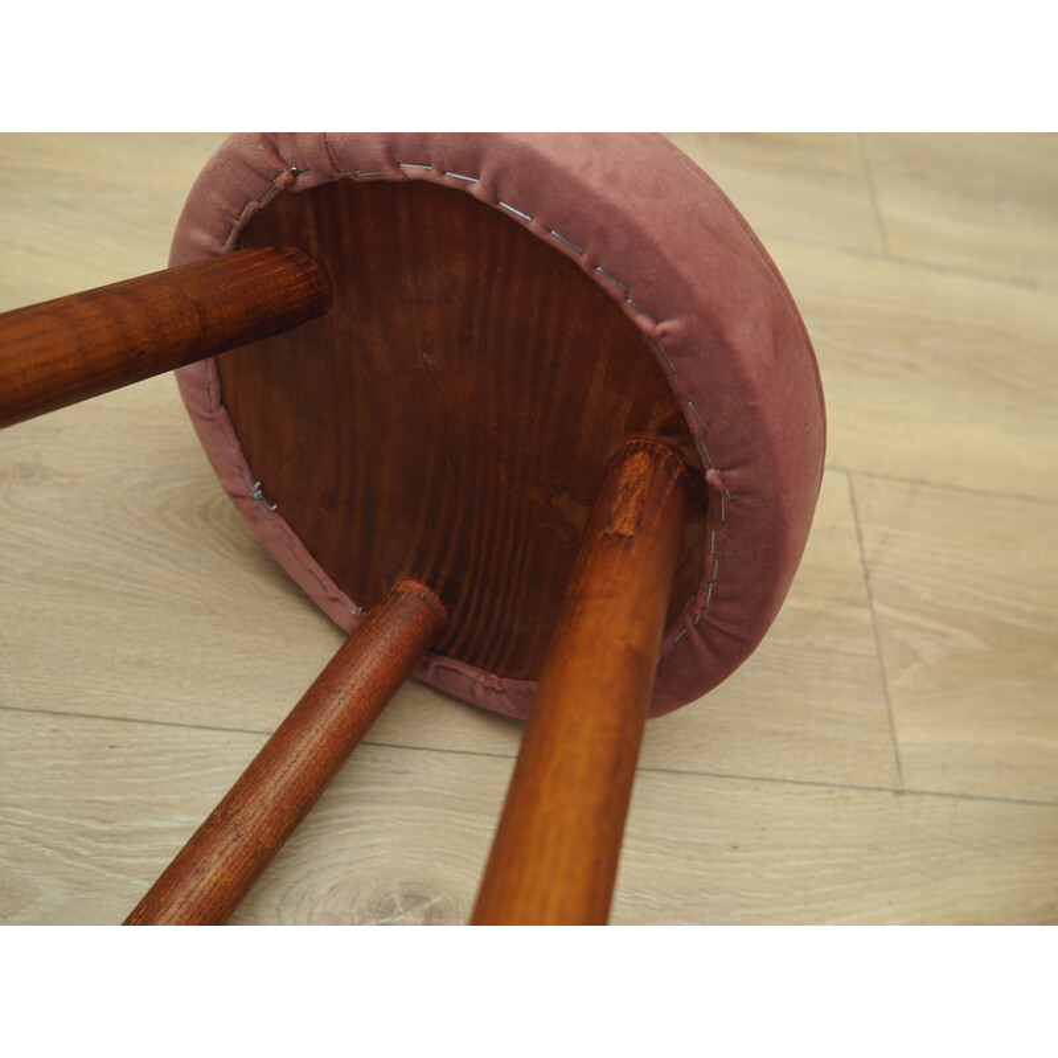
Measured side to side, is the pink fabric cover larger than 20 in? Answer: no
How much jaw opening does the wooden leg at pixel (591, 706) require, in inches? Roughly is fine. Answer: roughly 2 in
